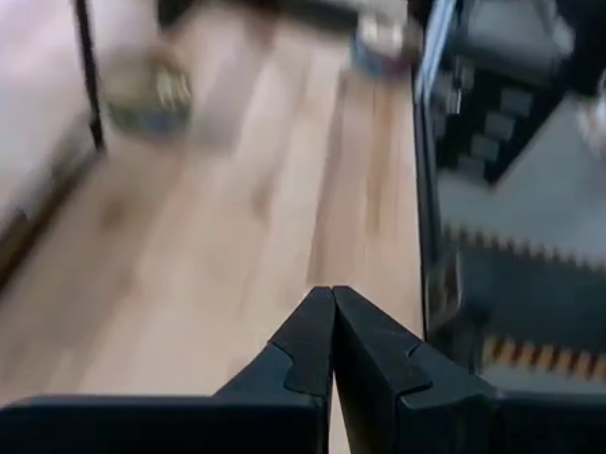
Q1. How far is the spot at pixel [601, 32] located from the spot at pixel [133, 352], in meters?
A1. 0.666 meters

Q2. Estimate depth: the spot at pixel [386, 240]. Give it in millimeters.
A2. 384 millimeters

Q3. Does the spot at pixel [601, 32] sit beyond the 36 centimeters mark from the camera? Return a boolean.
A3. true

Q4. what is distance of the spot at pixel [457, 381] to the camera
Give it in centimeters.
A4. 6.2 centimeters

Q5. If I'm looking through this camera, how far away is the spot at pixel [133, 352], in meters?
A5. 0.274 meters

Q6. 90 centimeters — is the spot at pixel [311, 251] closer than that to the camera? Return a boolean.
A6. true

